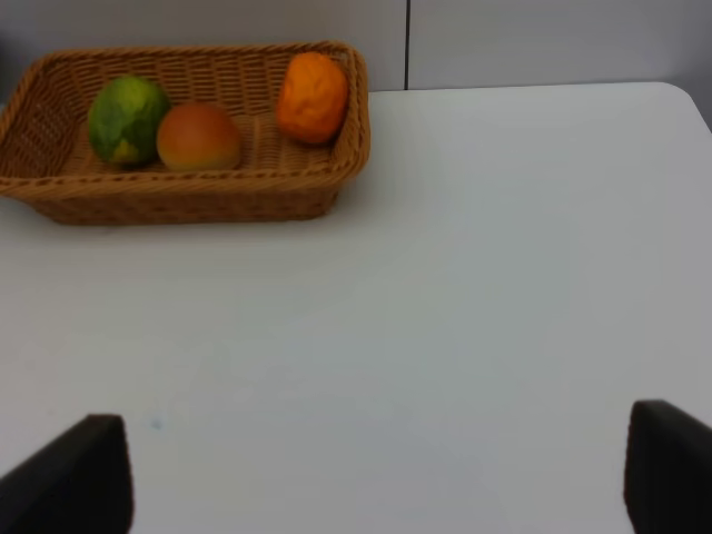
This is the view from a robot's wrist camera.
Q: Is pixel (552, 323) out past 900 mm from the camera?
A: No.
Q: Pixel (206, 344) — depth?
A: About 468 mm.
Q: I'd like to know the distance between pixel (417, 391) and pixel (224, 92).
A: About 348 mm.
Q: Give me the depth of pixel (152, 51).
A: About 604 mm.
